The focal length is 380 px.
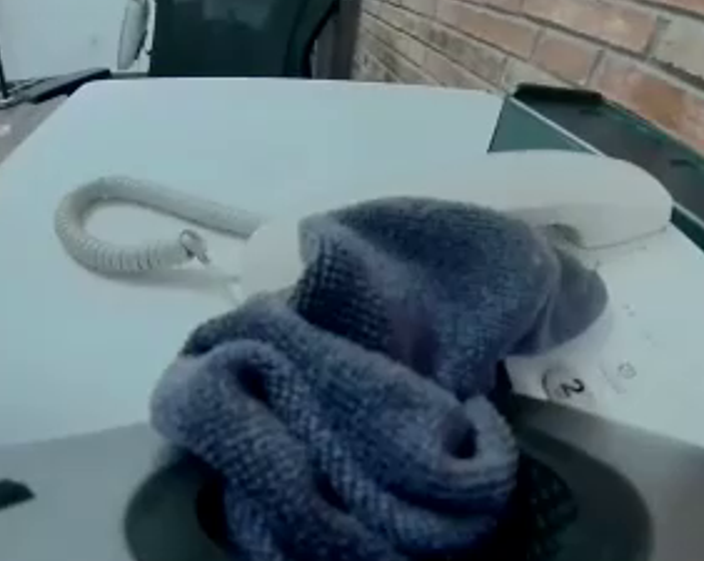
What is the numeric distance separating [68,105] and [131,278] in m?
0.313

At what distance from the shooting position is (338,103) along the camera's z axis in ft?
1.375

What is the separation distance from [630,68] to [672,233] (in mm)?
292

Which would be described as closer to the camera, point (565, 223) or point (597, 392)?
point (597, 392)

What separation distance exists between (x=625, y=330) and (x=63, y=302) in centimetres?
25.4

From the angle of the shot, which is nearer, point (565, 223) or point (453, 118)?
point (565, 223)

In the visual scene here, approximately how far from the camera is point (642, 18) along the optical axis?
10.37 inches

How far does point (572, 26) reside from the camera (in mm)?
355

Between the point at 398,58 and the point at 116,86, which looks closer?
the point at 116,86

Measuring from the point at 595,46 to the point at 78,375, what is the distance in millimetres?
544

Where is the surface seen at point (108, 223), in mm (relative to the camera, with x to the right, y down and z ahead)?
(-155, -31, 221)

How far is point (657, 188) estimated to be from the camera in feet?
0.469

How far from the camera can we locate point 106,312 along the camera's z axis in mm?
177

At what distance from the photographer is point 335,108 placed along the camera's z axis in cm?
40.6

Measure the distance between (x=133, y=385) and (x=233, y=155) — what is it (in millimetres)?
210

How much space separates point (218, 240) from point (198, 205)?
27 millimetres

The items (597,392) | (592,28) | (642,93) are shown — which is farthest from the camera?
(592,28)

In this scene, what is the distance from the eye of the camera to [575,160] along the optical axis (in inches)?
6.00

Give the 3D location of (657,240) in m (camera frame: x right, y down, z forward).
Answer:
(0.143, -0.013, 0.144)

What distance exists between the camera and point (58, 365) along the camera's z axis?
15.3 centimetres

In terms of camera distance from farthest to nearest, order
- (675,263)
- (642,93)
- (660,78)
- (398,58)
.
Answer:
(398,58)
(642,93)
(660,78)
(675,263)

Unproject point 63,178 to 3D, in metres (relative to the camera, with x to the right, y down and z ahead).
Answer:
(-0.224, -0.068, 0.250)

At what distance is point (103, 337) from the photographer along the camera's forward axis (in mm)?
168
